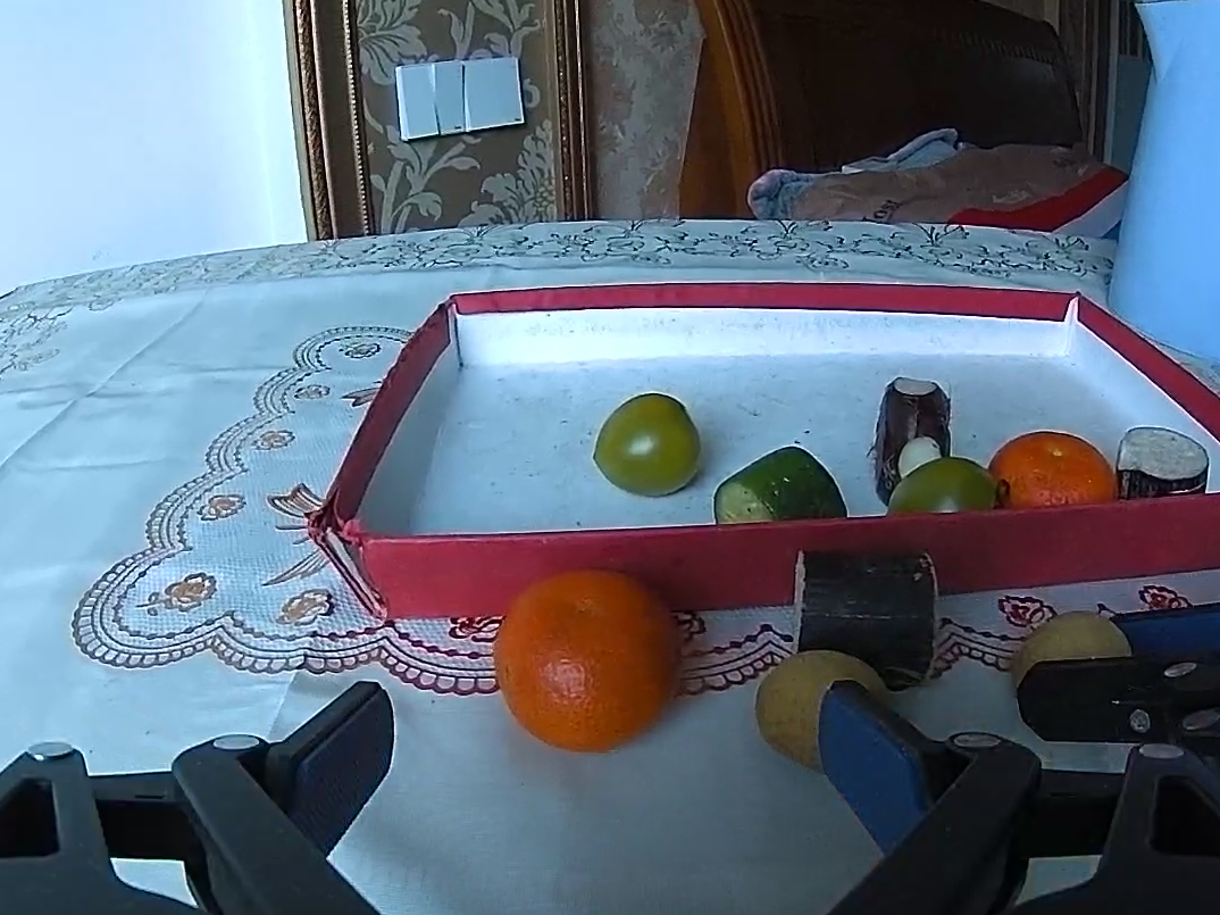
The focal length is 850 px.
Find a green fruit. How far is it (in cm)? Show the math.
Position in the image: (645, 450)
Opposite edges: (595, 444), (700, 444)
Apparent size = 700 − 595 = 105 px
True size ≈ 3.5 cm
Distance from the camera = focal length × true size / apparent size = 850 × 3.5 / 105 = 28.3 cm
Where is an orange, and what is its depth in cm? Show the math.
Position in the image: (588, 646)
Opposite edges: (494, 661), (678, 661)
Apparent size = 678 − 494 = 184 px
True size ≈ 4.2 cm
Distance from the camera = focal length × true size / apparent size = 850 × 4.2 / 184 = 19.4 cm
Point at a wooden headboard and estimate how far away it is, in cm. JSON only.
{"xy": [828, 66], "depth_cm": 131.5}
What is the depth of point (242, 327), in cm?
47.0
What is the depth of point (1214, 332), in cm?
40.9
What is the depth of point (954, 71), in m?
1.66
